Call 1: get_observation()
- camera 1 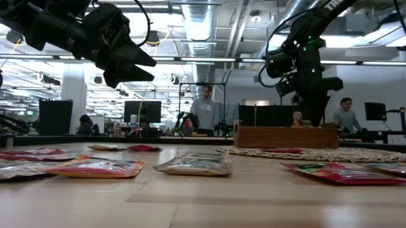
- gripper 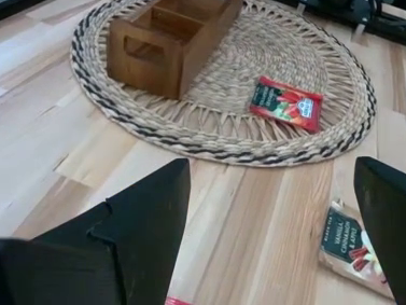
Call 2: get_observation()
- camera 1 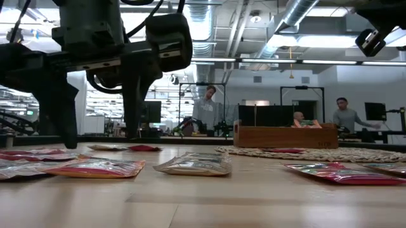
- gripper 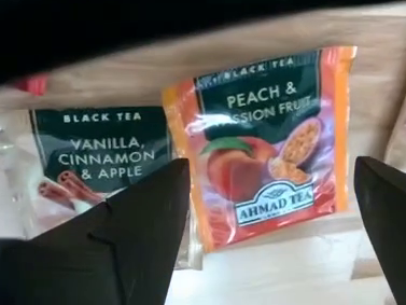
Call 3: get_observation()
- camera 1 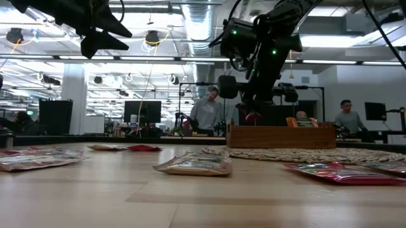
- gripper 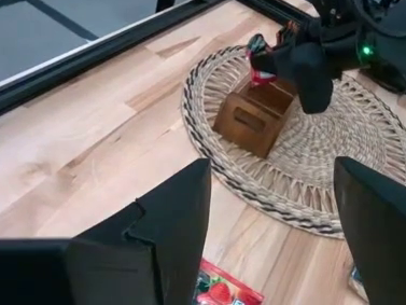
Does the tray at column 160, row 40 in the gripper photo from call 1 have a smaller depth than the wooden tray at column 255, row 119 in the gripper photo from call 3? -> yes
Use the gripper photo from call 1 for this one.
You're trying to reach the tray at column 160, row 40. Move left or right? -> left
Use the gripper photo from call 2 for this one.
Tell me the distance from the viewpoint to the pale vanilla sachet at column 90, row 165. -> 12.1 cm
